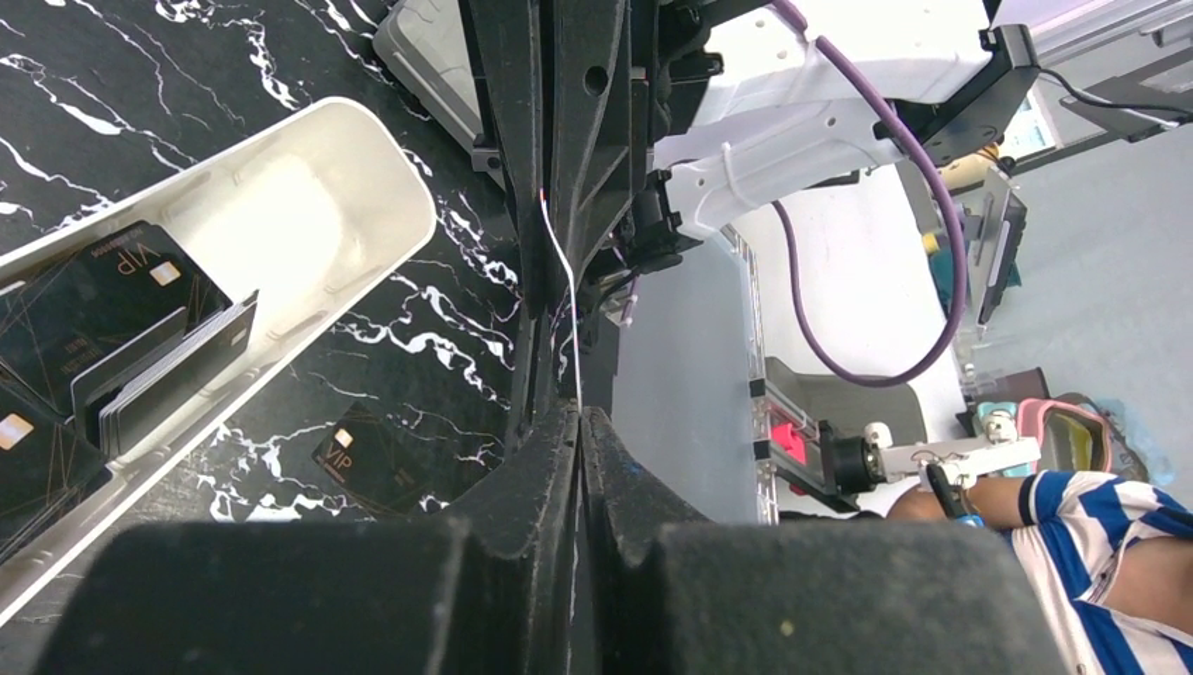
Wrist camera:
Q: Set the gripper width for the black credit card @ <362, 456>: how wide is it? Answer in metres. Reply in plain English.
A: From the image, the width of the black credit card @ <362, 456> is estimated at 0.050 m.
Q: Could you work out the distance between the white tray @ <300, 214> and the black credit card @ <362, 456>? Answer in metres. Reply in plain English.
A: Going straight from the white tray @ <300, 214> to the black credit card @ <362, 456> covers 0.172 m.
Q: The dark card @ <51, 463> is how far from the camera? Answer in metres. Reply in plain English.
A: In this image, the depth of the dark card @ <51, 463> is roughly 0.226 m.
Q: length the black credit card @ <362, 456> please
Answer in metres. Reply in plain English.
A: The span of the black credit card @ <362, 456> along its longest direction is 0.083 m.
